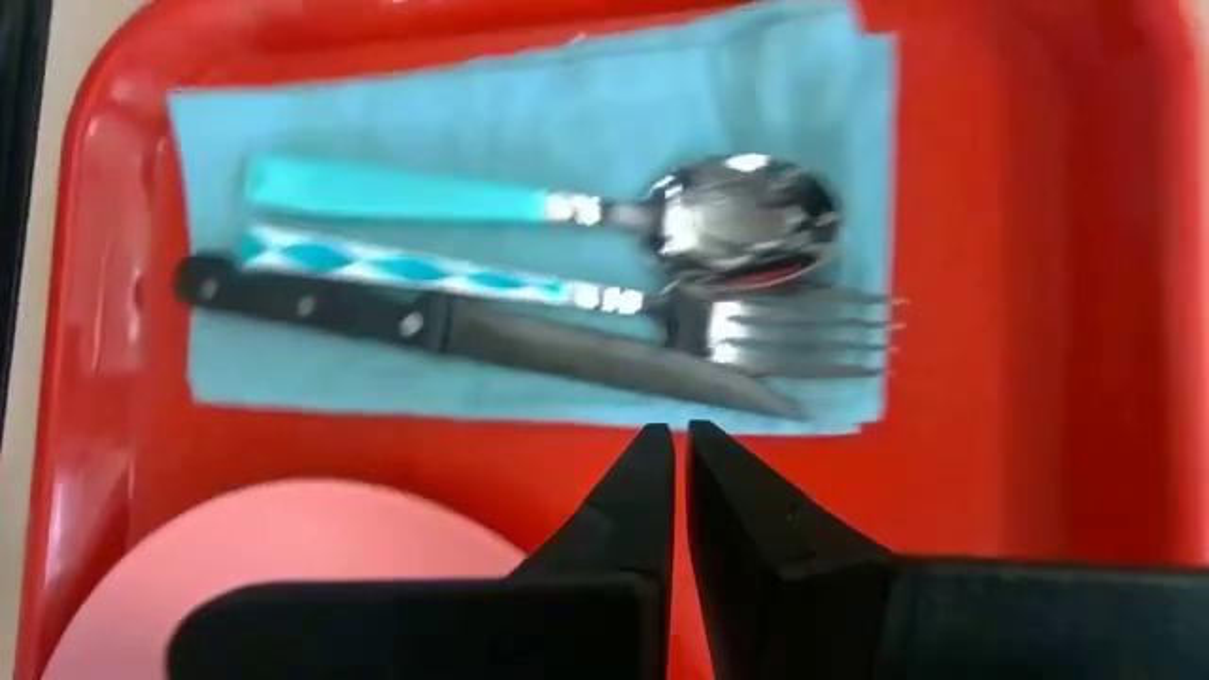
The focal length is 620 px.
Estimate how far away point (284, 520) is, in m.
0.199
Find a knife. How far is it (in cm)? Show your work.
Position in the image: (442, 323)
Edge pixels: (485, 361), (495, 311)
Size in pixels = sqrt((495 - 485)^2 + (361 - 311)^2) = 51 px
Physical size ≈ 1.6 cm
Distance = focal length * physical size / size in pixels = 620 * 1.6 / 51 = 19.5 cm
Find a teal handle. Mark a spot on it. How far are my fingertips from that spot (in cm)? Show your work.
Where the fingertips would meet: pixel (676, 445), depth ≈ 10.9 cm
Teal handle: pixel (308, 187), depth ≈ 20.7 cm
Forward = object depth - fingertip depth = 20.7 - 10.9 = 9.8 cm
Right of the fingertips ≈ -11.5 cm
Down from the fingertips ≈ -7.1 cm
Total distance = sqrt(forward^2 + right^2 + down^2) = sqrt(9.8^2 + (-11.5)^2 + (-7.1)^2) = 16.7 cm
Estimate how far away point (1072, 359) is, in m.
0.162
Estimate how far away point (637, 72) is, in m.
0.191
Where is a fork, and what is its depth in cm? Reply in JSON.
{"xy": [769, 333], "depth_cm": 17.3}
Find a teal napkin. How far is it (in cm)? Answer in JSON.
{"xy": [762, 78], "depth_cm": 18.1}
